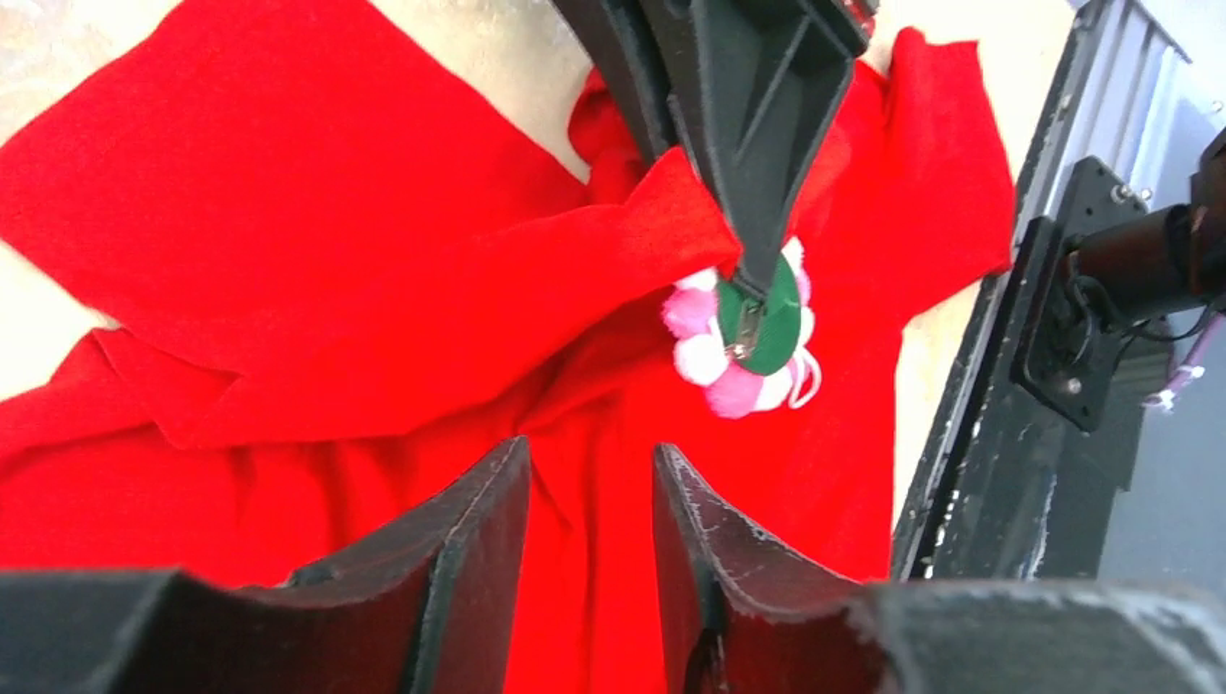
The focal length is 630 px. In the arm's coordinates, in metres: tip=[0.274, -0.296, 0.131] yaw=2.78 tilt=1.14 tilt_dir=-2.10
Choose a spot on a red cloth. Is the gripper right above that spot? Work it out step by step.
Red cloth: at (334, 172)
Where the gripper would land: (503, 479)
Error right in the picture: about -0.075 m
Error up in the picture: about 0.117 m
Picture right, in the arm's axes = (cos(yaw), sin(yaw)) = (cos(2.78), sin(2.78)) = (-0.935, 0.354)
Picture up, in the arm's axes = (-sin(yaw), cos(yaw)) = (-0.354, -0.935)
Move = error right * picture right + error up * picture up = -0.075 * (-0.935, 0.354) + 0.117 * (-0.354, -0.935) = (0.029, -0.136) m
New position = tip + move = (0.274, -0.296) + (0.029, -0.136) = (0.303, -0.432) m
Distance to move = sqrt(0.029^2 + (-0.136)^2) = 0.139 m
Lined up (within 0.02 m)? 0.139 >= 0.02, so no
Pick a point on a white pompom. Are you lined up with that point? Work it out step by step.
White pompom: at (700, 357)
Where the gripper would land: (503, 479)
Error right in the picture: about 0.035 m
Error up in the picture: about 0.029 m
Picture right, in the arm's axes = (cos(yaw), sin(yaw)) = (cos(2.78), sin(2.78)) = (-0.935, 0.354)
Picture up, in the arm's axes = (-sin(yaw), cos(yaw)) = (-0.354, -0.935)
Move = error right * picture right + error up * picture up = 0.035 * (-0.935, 0.354) + 0.029 * (-0.354, -0.935) = (-0.043, -0.015) m
New position = tip + move = (0.274, -0.296) + (-0.043, -0.015) = (0.231, -0.311) m
Distance to move = sqrt((-0.043)^2 + (-0.015)^2) = 0.046 m
Lined up (within 0.02 m)? 0.046 >= 0.02, so no
